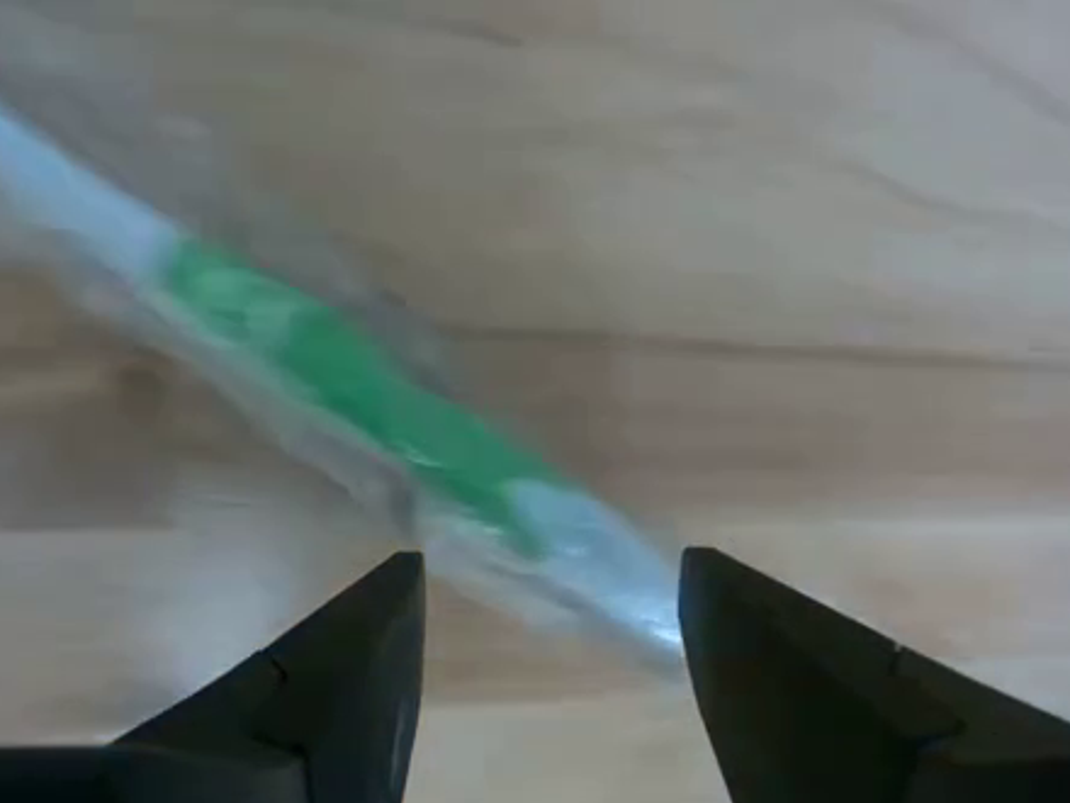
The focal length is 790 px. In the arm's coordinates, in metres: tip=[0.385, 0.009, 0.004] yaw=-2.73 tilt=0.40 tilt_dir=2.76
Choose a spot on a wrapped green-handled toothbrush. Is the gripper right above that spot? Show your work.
Wrapped green-handled toothbrush: pixel (363, 414)
Where the gripper would land: (534, 523)
Offset right in the picture ≈ -0.024 m
Offset up in the picture ≈ 0.023 m
Picture right, in the arm's axes = (cos(yaw), sin(yaw)) = (cos(-2.73), sin(-2.73)) = (-0.916, -0.400)
Picture up, in the arm's axes = (-sin(yaw), cos(yaw)) = (0.400, -0.916)
Move = offset right · picture right + offset up · picture up = -0.024 · (-0.916, -0.400) + 0.023 · (0.400, -0.916) = (0.031, -0.011) m
New position = tip + move = (0.385, 0.009) + (0.031, -0.011) = (0.416, -0.002) m
Distance to move = √(0.031² + (-0.011)²) = 0.033 m
Lined up (within 0.02 m)? 0.033 ≥ 0.02, so no
